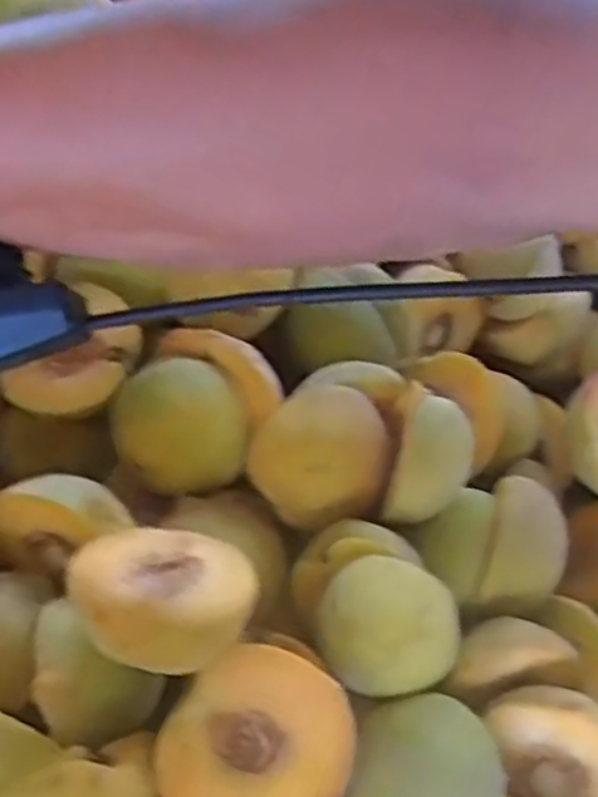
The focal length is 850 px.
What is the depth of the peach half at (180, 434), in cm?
34.6
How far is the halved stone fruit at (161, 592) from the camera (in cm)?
28.8
